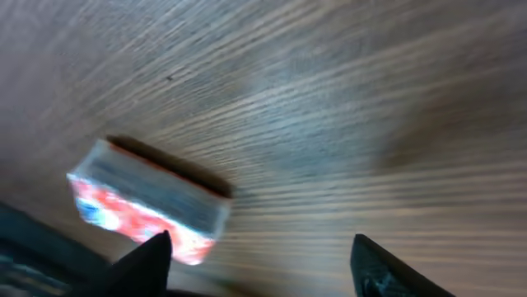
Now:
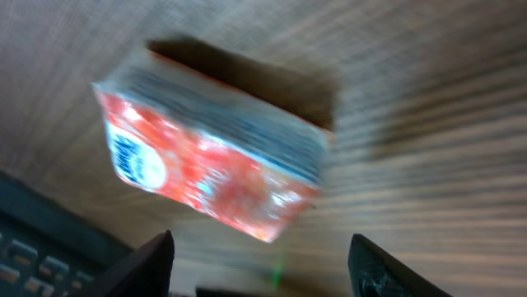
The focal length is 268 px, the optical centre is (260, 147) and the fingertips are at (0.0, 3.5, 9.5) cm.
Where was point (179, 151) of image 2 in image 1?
[126, 213]
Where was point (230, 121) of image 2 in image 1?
[159, 198]
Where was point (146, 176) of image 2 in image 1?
[104, 223]
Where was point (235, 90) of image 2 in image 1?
[165, 171]
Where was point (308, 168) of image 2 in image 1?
[206, 228]
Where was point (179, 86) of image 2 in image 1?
[126, 172]
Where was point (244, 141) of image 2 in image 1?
[167, 211]
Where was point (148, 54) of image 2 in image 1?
[106, 146]
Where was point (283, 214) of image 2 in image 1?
[197, 252]
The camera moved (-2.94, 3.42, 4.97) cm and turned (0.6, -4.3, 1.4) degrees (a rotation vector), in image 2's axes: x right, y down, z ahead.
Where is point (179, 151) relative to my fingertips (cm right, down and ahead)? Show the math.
In image 1: (126, 213)
Lens distortion: small
Corrected for the turn = (126, 213) rotated by (-0.6, 4.3, -1.4) degrees = (152, 217)
Parallax in y = 217 - 151 = 66 px
Pixels from centre = 217 - 147 = 70 px
Depth = (focal length * move down - pixels from centre * move ahead) / parallax = (268 * 3.42 - 70 * 4.97) / 66 = (916.56 - 347.9) / 66 = 568.66 / 66 = 8.6 cm
Right of the camera = (x - centre x) * depth / focal length = (179 - 260) * 8.6 / 268 = -2.6 cm
Down from the camera = (y - centre y) * depth / focal length = (151 - 147) * 8.6 / 268 = 0.1 cm
Offset = (right, down, depth) - fingertips = (-2.6, 0.1, 8.6) - (0.0, 3.5, 9.5) = (-2.6, -3.4, -0.9) cm
Is that point where the fingertips would close? no
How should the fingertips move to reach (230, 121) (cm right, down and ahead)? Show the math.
In image 1: (159, 198)
Lens distortion: small
Corrected for the turn = (159, 198) rotated by (-0.6, 4.3, -1.4) degrees = (182, 202)
Parallax in y = 202 - 121 = 81 px
Pixels from centre = 202 - 147 = 55 px
Depth = (focal length * move down - pixels from centre * move ahead) / parallax = (268 * 3.42 - 55 * 4.97) / 81 = (916.56 - 273.35) / 81 = 643.21 / 81 = 7.9 cm
Right of the camera = (x - centre x) * depth / focal length = (230 - 260) * 7.9 / 268 = -0.9 cm
Down from the camera = (y - centre y) * depth / focal length = (121 - 147) * 7.9 / 268 = -0.8 cm
Offset = (right, down, depth) - fingertips = (-0.9, -0.8, 7.9) - (0.0, 3.5, 9.5) = (-0.9, -4.3, -1.6) cm
Is that point where the fingertips would close? no
